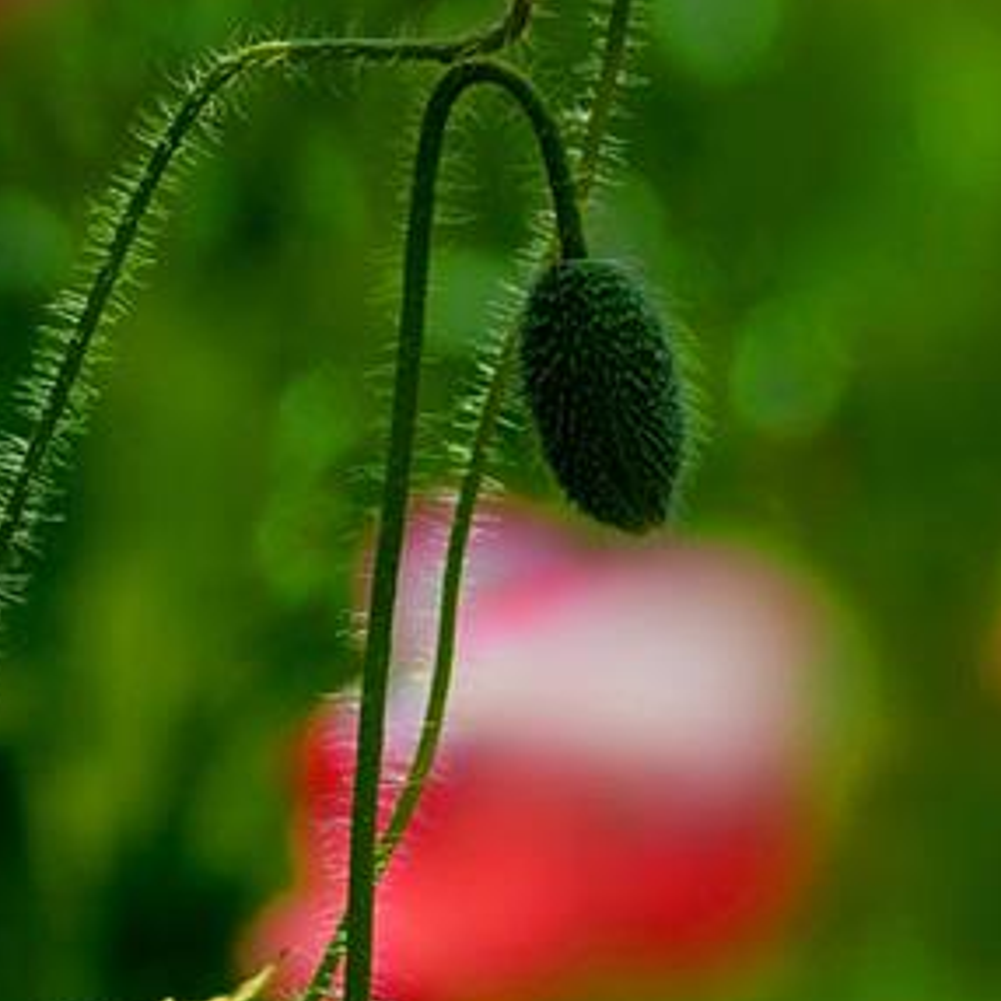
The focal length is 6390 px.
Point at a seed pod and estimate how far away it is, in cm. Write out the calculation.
Pixel: (603, 393)
Edge pixels: (572, 260), (638, 533)
Size in the image = √((638 - 572)² + (533 - 260)²) = 281 px
True size ≈ 2.2 cm
Depth = focal length × true size / size in the image = 6390 × 2.2 / 281 = 50.0 cm
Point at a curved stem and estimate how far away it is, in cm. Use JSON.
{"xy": [390, 565], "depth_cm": 47.8}
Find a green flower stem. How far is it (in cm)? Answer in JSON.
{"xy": [617, 8], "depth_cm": 50.9}
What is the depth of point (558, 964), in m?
0.76
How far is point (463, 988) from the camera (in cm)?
74.7
